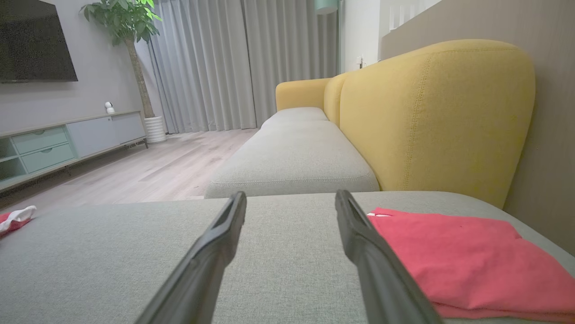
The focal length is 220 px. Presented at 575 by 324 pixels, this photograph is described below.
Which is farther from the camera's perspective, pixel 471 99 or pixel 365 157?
pixel 365 157

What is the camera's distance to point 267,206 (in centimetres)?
44.4

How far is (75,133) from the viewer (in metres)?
2.017

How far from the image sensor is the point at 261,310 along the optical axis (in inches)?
9.04

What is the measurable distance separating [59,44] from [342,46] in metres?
3.352

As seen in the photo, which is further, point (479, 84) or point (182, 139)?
point (182, 139)

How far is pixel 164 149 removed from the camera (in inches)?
111.71

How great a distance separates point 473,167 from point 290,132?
839mm

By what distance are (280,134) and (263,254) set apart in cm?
95.6

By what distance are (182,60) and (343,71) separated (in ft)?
8.627

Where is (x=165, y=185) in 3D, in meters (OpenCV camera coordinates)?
(-0.918, 0.043, 1.660)

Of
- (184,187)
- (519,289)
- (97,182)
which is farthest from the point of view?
(97,182)

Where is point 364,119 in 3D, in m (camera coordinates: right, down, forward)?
(0.317, -0.244, 0.905)

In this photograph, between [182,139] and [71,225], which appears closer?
[71,225]

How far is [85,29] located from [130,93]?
89.2cm

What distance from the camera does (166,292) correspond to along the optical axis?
0.202 feet

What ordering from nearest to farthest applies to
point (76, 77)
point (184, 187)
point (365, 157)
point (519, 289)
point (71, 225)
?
1. point (519, 289)
2. point (71, 225)
3. point (365, 157)
4. point (184, 187)
5. point (76, 77)

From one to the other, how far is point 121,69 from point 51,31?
0.999m

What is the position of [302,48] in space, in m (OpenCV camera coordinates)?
(0.229, -2.079, 3.488)

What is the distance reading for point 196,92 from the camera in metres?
3.817

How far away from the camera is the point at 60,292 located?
0.880ft

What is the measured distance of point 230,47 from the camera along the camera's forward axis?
353.0cm

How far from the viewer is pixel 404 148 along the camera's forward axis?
0.589 m
